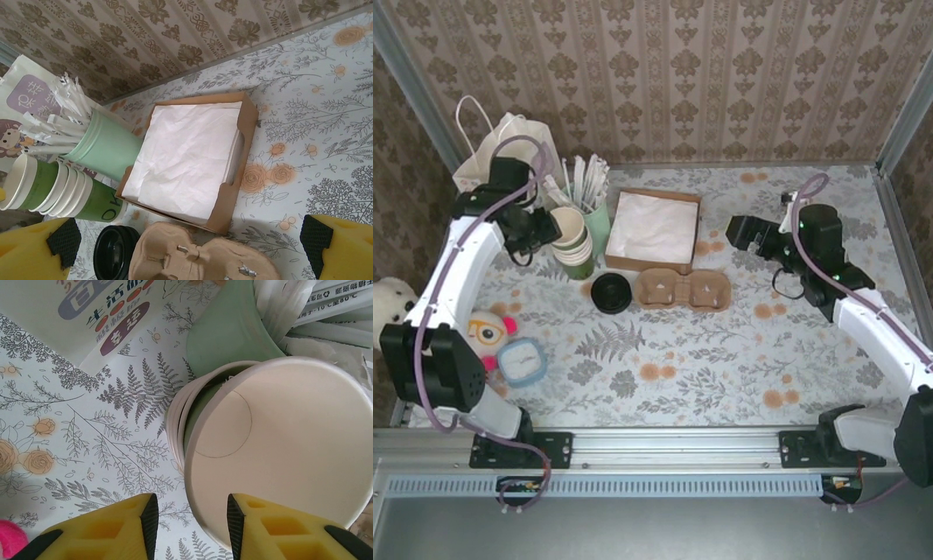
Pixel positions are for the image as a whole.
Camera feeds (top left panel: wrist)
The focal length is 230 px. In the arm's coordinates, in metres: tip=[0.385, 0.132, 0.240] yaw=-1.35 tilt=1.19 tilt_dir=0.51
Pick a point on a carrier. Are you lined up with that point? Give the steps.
Carrier: pixel (198, 257)
Going straight down, the gripper lands at: (312, 277)
Offset right in the picture: about -0.122 m
Offset up in the picture: about 0.029 m
Picture right, in the arm's axes = (cos(yaw), sin(yaw)) = (cos(-1.35), sin(-1.35)) = (0.219, -0.976)
Picture up, in the arm's axes = (-sin(yaw), cos(yaw)) = (0.976, 0.219)
Move = offset right * picture right + offset up * picture up = -0.122 * (0.219, -0.976) + 0.029 * (0.976, 0.219) = (0.002, 0.125) m
Goal = tip + move = (0.385, 0.132) + (0.002, 0.125) = (0.387, 0.257) m
Distance to move = sqrt(0.002^2 + 0.125^2) = 0.125 m
Lined up (within 0.02 m)? 0.125 >= 0.02, so no
